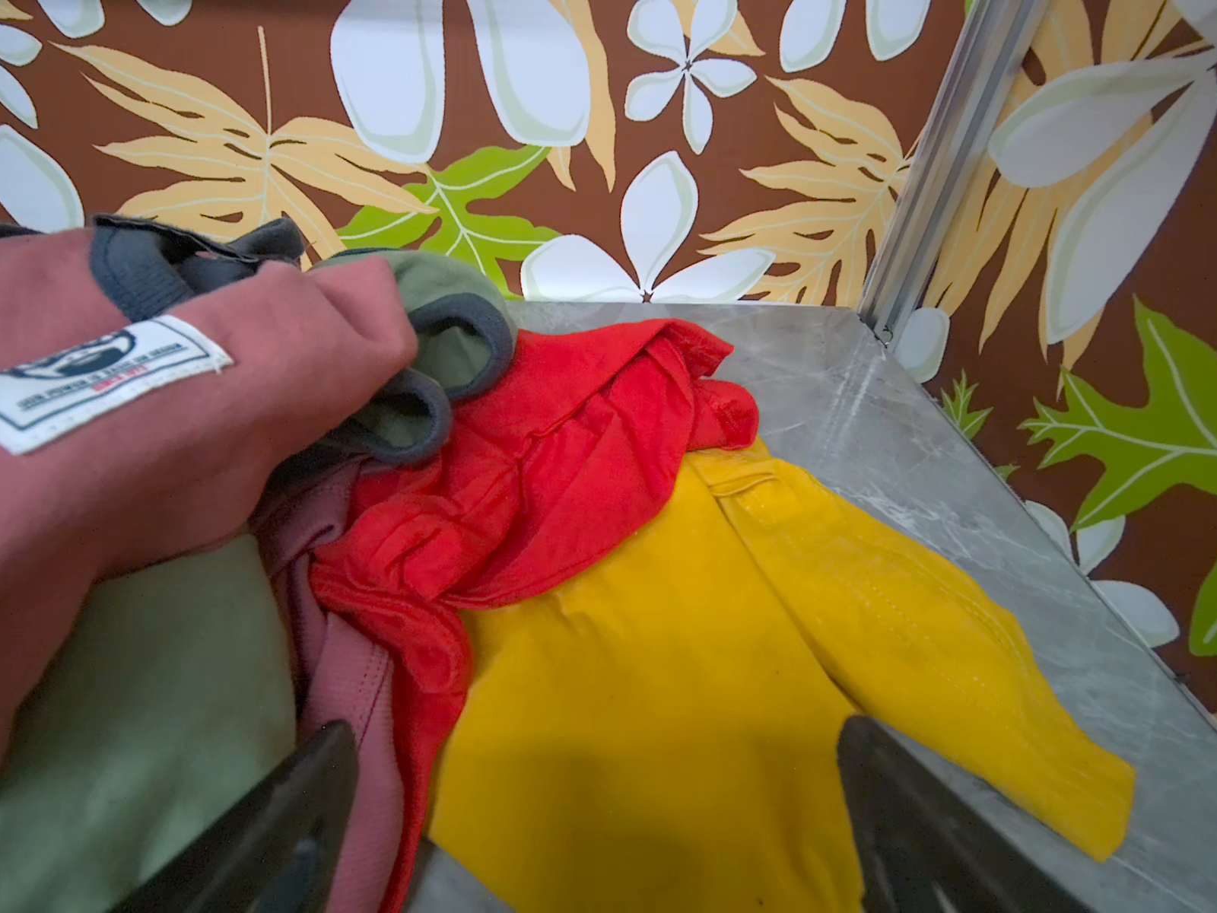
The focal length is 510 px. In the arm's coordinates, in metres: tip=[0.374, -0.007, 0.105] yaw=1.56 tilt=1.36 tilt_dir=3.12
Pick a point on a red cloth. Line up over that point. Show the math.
Red cloth: pixel (551, 473)
Going straight down, the gripper lands at: (579, 876)
Error right in the picture ≈ -0.014 m
Error up in the picture ≈ 0.130 m
Picture right, in the arm's axes = (cos(yaw), sin(yaw)) = (cos(1.56), sin(1.56)) = (0.011, 1.000)
Picture up, in the arm's axes = (-sin(yaw), cos(yaw)) = (-1.000, 0.011)
Move = error right · picture right + error up · picture up = -0.014 · (0.011, 1.000) + 0.130 · (-1.000, 0.011) = (-0.130, -0.013) m
New position = tip + move = (0.374, -0.007) + (-0.130, -0.013) = (0.244, -0.020) m
Length of the move = √((-0.130)² + (-0.013)²) = 0.131 m
Already lined up (within 0.02 m)? 0.131 ≥ 0.02, so no
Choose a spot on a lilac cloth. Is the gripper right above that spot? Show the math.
Lilac cloth: pixel (344, 667)
Going straight down, the gripper lands at: (579, 876)
Error right in the picture ≈ -0.071 m
Error up in the picture ≈ 0.040 m
Picture right, in the arm's axes = (cos(yaw), sin(yaw)) = (cos(1.56), sin(1.56)) = (0.011, 1.000)
Picture up, in the arm's axes = (-sin(yaw), cos(yaw)) = (-1.000, 0.011)
Move = error right · picture right + error up · picture up = -0.071 · (0.011, 1.000) + 0.040 · (-1.000, 0.011) = (-0.041, -0.071) m
New position = tip + move = (0.374, -0.007) + (-0.041, -0.071) = (0.333, -0.078) m
Length of the move = √((-0.041)² + (-0.071)²) = 0.082 m
Lined up (within 0.02 m)? 0.082 ≥ 0.02, so no
